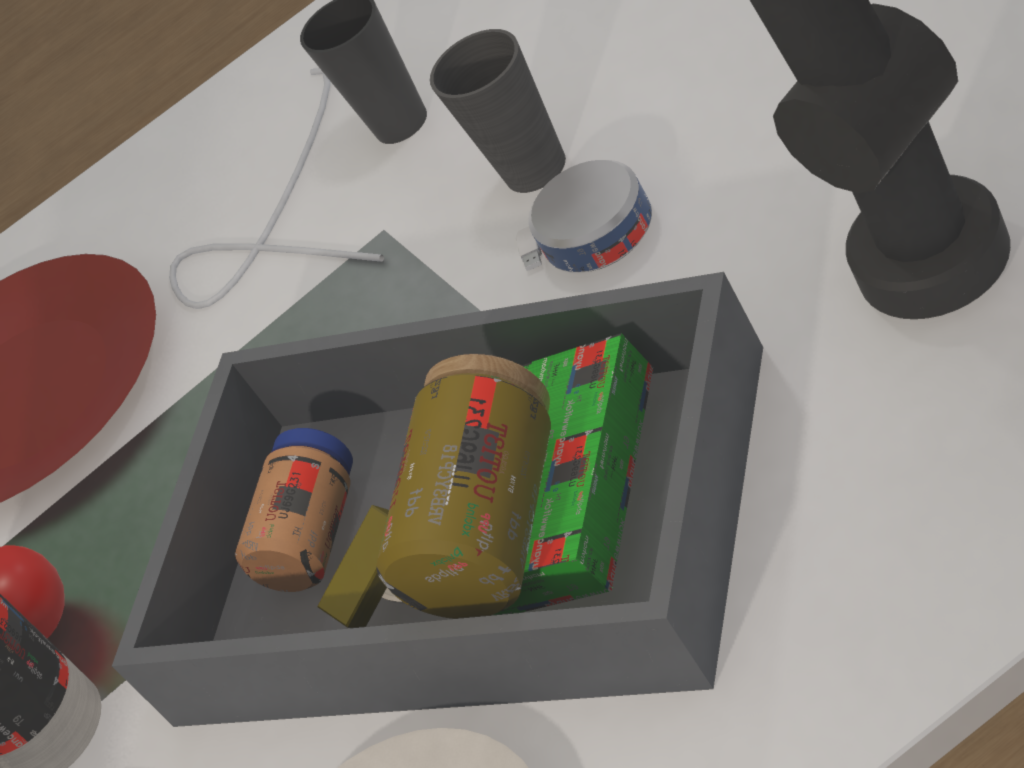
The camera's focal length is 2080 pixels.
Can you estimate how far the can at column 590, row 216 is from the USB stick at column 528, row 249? About 0.07 meters, straight-line.
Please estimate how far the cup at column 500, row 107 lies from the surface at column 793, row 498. 0.40 meters
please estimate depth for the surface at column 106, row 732 It's 1.39 meters away.
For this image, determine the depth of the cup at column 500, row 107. I'd estimate 1.50 meters.
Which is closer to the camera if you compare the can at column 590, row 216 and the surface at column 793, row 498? It's the surface at column 793, row 498.
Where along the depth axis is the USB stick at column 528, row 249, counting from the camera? Approximately 1.51 meters.
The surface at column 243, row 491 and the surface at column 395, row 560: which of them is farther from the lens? The surface at column 243, row 491 lies farther out.
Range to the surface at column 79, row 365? Roughly 1.66 meters.
